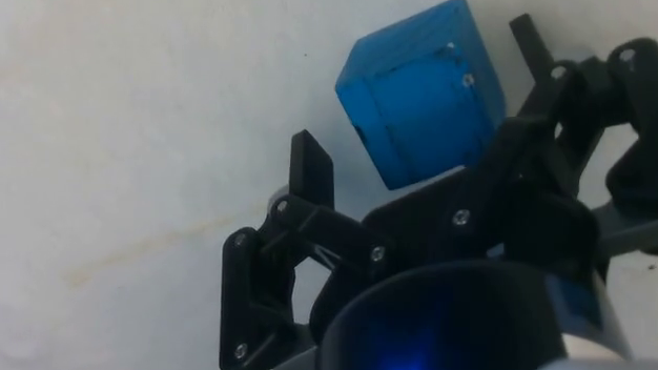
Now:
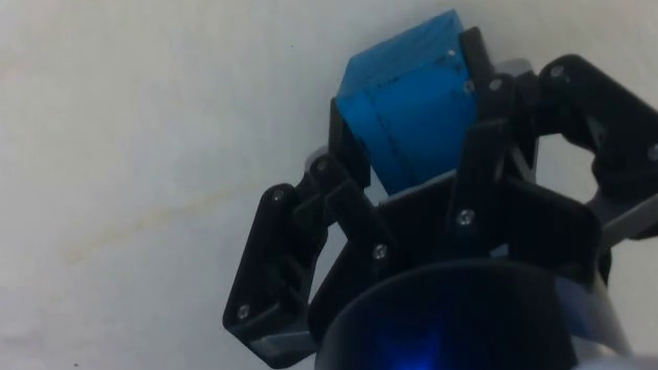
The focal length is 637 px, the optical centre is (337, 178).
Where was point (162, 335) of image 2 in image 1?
[169, 363]
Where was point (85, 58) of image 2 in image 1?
[79, 68]
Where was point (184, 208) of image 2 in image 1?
[189, 231]
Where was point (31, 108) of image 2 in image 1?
[24, 121]
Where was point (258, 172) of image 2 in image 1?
[268, 195]
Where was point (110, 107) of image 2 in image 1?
[108, 122]
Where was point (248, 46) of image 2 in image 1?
[256, 57]
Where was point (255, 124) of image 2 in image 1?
[265, 143]
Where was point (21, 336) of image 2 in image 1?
[24, 357]
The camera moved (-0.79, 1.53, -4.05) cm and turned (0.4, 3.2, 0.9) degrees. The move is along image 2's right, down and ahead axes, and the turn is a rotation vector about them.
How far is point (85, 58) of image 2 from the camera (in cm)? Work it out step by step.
Match in image 1: (79, 68)
Lens distortion: small
Without the rotation = (79, 68) rotated by (-0.4, -3.2, -0.9) degrees = (35, 74)
Shift in x = 35 - 85 = -50 px
Pixels from centre = 35 - 337 = -302 px
Depth = (focal length · move right - pixels from centre · move ahead) / shift = (637 · (-0.79) - (-302) · (-4.05)) / (-50) = (-503.23 - 1223.1) / (-50) = -1726.33 / (-50) = 34.5 cm
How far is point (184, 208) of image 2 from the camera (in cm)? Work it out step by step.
Match in image 1: (189, 231)
Lens distortion: small
Without the rotation = (189, 231) rotated by (-0.4, -3.2, -0.9) degrees = (152, 239)
Shift in x = 152 - 184 = -32 px
Pixels from centre = 152 - 337 = -185 px
Depth = (focal length · move right - pixels from centre · move ahead) / shift = (637 · (-0.79) - (-185) · (-4.05)) / (-32) = (-503.23 - 749.25) / (-32) = -1252.48 / (-32) = 39.1 cm
